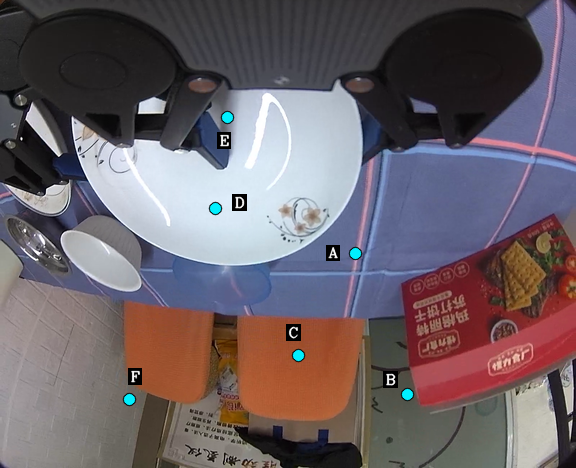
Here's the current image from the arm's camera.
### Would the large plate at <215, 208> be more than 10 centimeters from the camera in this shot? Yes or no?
yes

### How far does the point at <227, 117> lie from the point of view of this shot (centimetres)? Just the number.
14.9

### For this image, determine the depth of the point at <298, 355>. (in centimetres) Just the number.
71.8

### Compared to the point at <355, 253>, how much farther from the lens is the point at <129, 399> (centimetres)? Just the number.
66.1

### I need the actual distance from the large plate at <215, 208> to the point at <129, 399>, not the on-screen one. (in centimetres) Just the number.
128.7

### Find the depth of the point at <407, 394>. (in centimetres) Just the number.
99.9

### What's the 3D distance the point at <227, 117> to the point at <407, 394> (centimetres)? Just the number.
137.8

